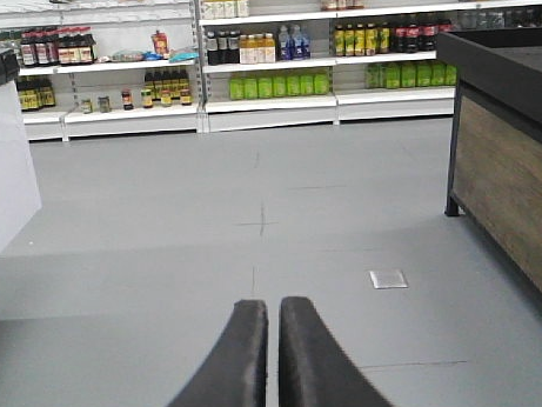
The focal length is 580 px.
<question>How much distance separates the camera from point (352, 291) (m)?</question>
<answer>Approximately 1.96 m.</answer>
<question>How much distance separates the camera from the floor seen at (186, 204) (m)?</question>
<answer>Approximately 2.76 m.</answer>
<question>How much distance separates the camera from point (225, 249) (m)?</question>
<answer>Approximately 2.30 m.</answer>
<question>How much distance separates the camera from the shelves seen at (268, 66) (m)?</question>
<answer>Approximately 3.84 m.</answer>
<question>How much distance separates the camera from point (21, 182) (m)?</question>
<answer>Approximately 1.78 m.</answer>
